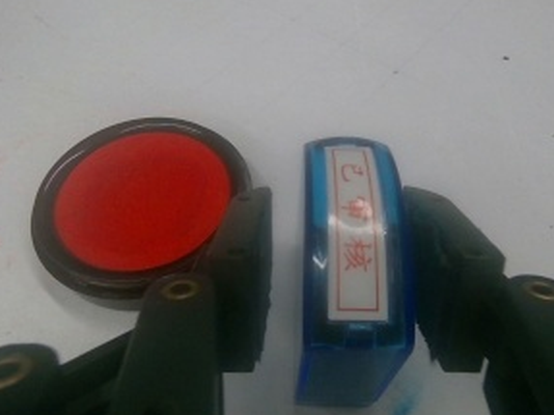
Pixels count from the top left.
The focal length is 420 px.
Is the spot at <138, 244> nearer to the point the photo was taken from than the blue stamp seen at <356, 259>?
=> No
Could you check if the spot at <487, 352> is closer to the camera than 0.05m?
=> No
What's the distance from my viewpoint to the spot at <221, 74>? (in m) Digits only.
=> 0.19
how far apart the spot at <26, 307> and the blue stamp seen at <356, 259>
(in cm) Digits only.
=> 11
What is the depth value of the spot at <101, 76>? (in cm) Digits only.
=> 19
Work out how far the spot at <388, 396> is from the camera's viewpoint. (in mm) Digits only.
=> 113
